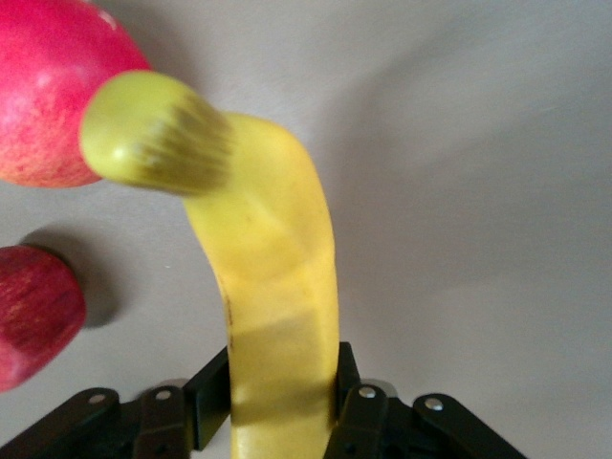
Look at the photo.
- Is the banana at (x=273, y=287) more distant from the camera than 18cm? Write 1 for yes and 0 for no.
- 0
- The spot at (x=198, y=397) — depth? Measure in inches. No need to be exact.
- 4in.
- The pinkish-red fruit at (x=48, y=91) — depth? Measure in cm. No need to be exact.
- 12cm.
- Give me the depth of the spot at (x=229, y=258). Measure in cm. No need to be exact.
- 11cm.
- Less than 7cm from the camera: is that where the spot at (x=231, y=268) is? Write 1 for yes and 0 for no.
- 0
